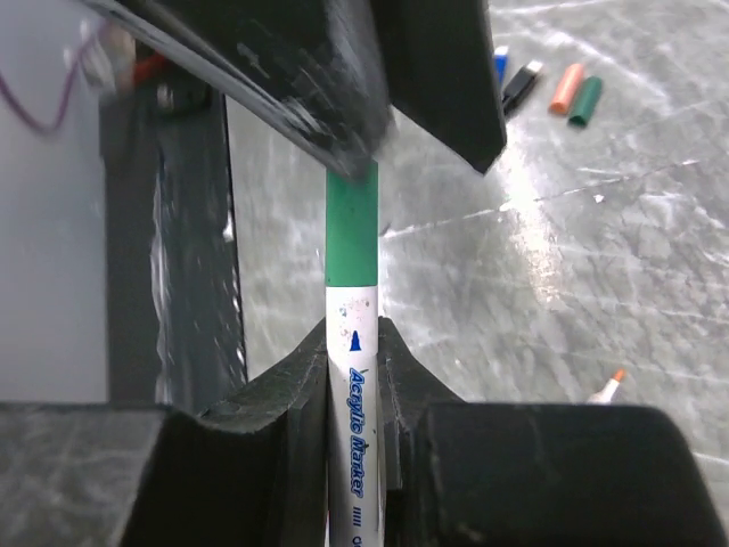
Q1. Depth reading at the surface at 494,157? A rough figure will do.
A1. 140 millimeters.

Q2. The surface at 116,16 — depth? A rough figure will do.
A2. 81 millimeters.

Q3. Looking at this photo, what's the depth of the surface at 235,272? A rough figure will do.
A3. 338 millimeters.

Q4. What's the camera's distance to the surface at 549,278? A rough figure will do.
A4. 278 millimeters.

